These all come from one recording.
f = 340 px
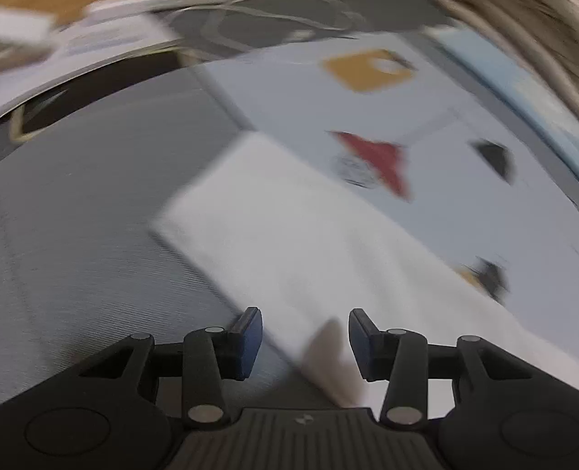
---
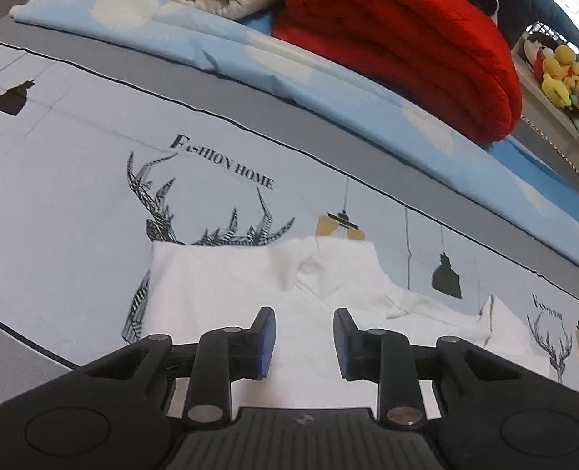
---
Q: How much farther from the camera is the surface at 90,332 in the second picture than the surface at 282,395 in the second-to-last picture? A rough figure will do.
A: 61 millimeters
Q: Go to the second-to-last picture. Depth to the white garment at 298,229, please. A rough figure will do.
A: 217 millimeters
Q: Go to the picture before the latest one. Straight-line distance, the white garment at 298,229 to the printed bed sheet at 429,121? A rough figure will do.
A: 206 millimeters
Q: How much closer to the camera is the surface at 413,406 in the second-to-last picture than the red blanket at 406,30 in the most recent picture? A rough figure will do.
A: 433 millimeters
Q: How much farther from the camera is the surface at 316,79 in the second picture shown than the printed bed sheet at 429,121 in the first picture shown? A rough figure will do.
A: 182 millimeters
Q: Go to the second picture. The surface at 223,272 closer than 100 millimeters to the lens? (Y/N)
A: N
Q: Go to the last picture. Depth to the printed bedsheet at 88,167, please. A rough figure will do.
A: 297 millimeters
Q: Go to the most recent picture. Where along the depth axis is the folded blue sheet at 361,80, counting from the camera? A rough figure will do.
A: 546 millimeters
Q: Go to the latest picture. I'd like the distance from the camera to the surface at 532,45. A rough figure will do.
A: 1233 millimeters
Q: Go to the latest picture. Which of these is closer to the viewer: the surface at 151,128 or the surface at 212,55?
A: the surface at 151,128
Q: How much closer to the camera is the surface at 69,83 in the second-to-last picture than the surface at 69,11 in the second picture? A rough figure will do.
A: 141 millimeters
